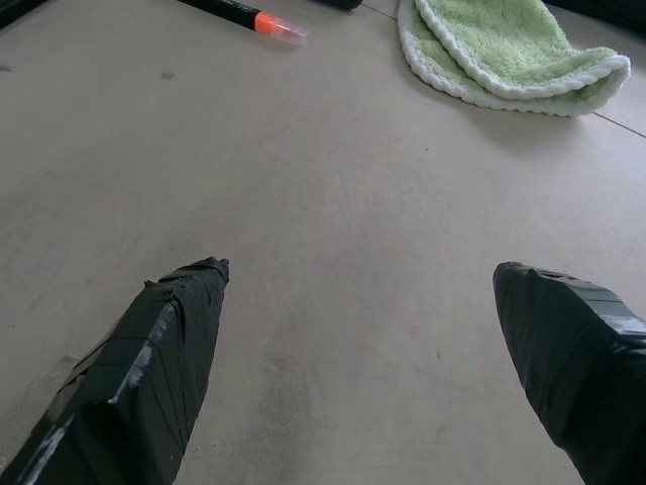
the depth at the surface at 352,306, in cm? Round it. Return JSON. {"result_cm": 15}
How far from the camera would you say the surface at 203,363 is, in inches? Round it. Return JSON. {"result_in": 3}
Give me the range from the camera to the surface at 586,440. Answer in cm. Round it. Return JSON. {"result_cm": 7}
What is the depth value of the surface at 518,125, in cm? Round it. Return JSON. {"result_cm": 24}
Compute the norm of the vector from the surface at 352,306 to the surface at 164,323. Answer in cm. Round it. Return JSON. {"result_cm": 9}
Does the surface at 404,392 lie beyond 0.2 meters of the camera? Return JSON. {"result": false}
